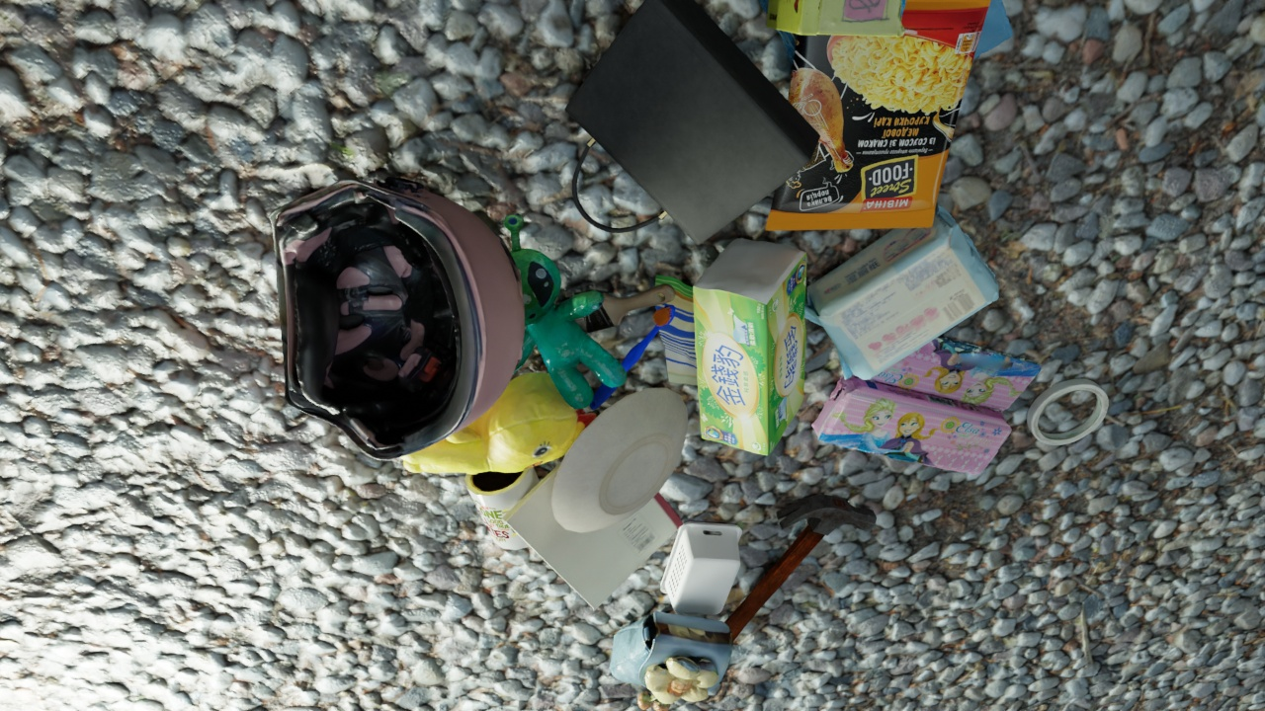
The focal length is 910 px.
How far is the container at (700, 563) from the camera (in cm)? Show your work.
Edge pixels: (700, 522), (700, 615)
True size ≈ 11.7 cm
Size in pixels = 615 - 522 = 93 px
Distance from the camera = focal length × true size / size in pixels = 910 × 11.7 / 93 = 114.5 cm
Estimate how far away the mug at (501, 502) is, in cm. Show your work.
Edge pixels: (502, 472), (502, 548)
True size ≈ 8.5 cm
Size in pixels = 548 - 472 = 76 px
Distance from the camera = focal length × true size / size in pixels = 910 × 8.5 / 76 = 101.8 cm
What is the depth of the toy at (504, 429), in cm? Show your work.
Edge pixels: (411, 472), (547, 376)
True size ≈ 17.1 cm
Size in pixels = √((547 - 411)² + (472 - 376)²) = 166 px
Distance from the camera = focal length × true size / size in pixels = 910 × 17.1 / 166 = 93.7 cm
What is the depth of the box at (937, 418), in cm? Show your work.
Edge pixels: (832, 391), (1010, 430)
True size ≈ 20.7 cm
Size in pixels = √((1010 - 832)² + (430 - 391)²) = 182 px
Distance from the camera = focal length × true size / size in pixels = 910 × 20.7 / 182 = 103.5 cm
